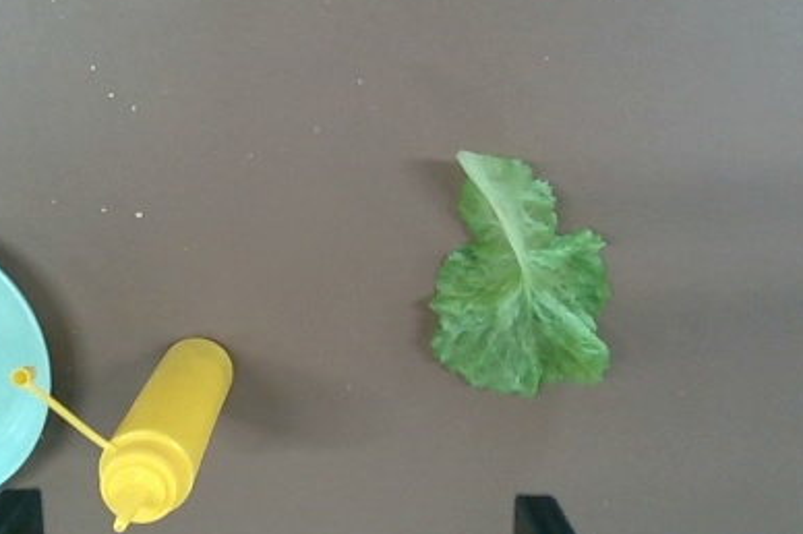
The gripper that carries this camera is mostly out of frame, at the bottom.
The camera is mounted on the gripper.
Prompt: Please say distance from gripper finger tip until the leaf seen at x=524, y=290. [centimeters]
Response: approximately 35.5 centimeters

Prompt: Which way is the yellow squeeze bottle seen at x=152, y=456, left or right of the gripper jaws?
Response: left

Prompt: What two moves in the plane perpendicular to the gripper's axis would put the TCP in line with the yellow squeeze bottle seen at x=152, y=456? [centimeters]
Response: 7.7 centimeters to the left; 7.9 centimeters down

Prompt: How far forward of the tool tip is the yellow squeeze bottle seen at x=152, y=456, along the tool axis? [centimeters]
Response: approximately 21.6 centimeters

